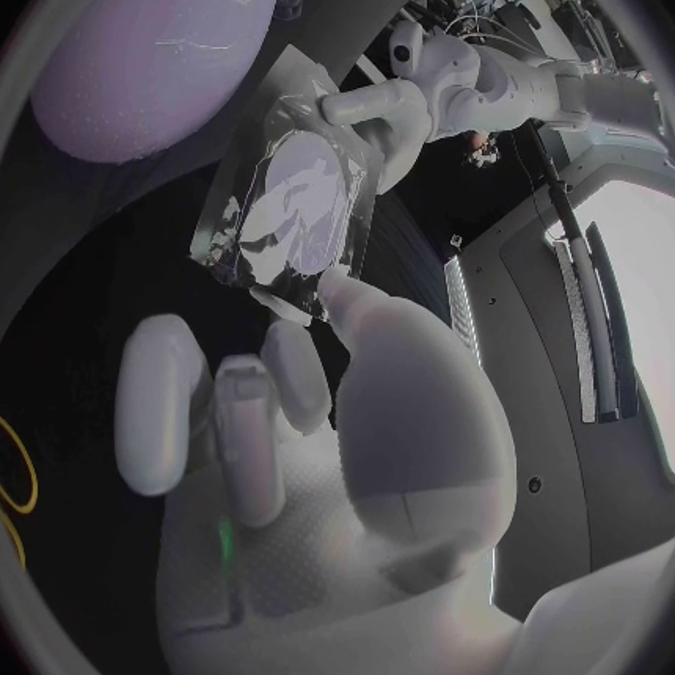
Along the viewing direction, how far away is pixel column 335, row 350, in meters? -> Pixel column 335, row 350 sits about 0.85 m away.
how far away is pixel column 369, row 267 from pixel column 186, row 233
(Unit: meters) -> It's about 0.98 m.
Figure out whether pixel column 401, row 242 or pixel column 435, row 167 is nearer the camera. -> That would be pixel column 401, row 242.
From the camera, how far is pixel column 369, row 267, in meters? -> Looks like 1.24 m.
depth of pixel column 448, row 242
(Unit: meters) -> Pixel column 448, row 242 sits about 2.55 m away.
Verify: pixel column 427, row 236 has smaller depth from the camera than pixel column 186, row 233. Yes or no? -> no
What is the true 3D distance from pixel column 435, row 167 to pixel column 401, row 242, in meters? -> My estimate is 1.21 m.
